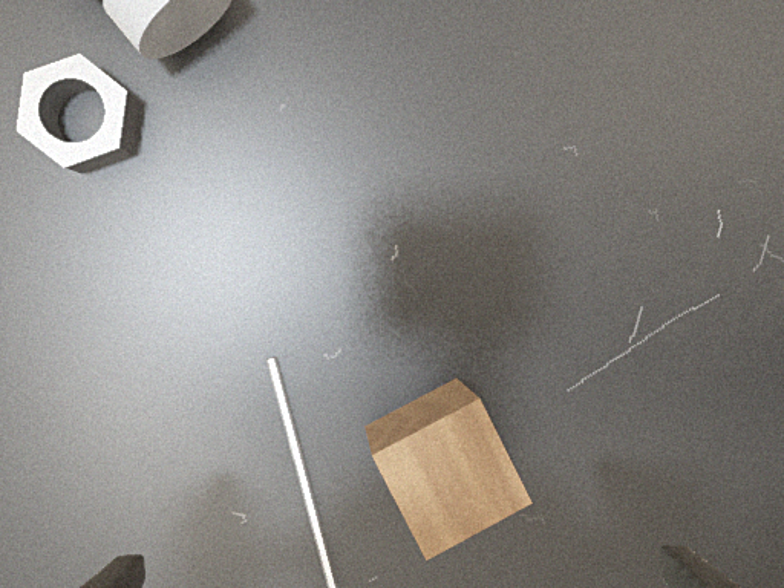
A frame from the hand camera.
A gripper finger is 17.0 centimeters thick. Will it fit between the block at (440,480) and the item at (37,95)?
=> no
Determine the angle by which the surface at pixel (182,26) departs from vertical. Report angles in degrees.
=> 0
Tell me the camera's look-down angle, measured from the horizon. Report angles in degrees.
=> 84
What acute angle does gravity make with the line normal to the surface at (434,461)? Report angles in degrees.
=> 0
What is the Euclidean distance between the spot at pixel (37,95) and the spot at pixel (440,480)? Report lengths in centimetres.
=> 14.3
